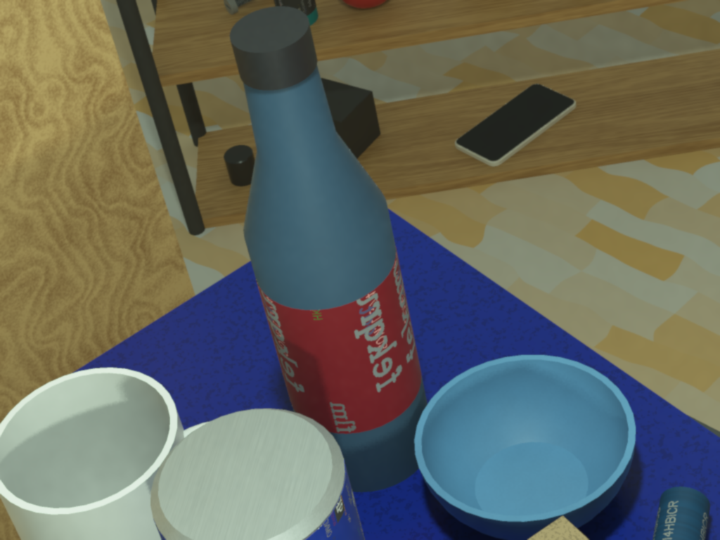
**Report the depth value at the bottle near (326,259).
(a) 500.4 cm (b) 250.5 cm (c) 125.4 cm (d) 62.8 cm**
d

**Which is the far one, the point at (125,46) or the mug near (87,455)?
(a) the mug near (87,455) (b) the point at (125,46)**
b

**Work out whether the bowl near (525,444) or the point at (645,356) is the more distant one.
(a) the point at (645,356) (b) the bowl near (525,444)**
a

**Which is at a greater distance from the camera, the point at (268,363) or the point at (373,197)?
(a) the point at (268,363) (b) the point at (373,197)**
a

